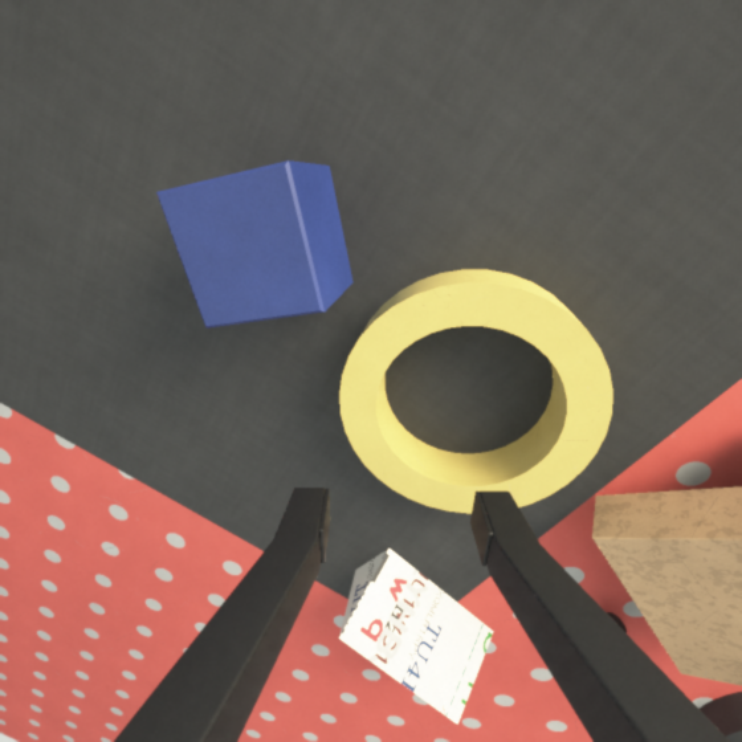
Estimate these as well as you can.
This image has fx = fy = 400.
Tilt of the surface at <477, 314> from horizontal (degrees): 0°
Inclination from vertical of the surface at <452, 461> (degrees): 0°
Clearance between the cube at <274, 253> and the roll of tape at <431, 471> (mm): 16mm
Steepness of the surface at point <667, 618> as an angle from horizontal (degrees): 22°
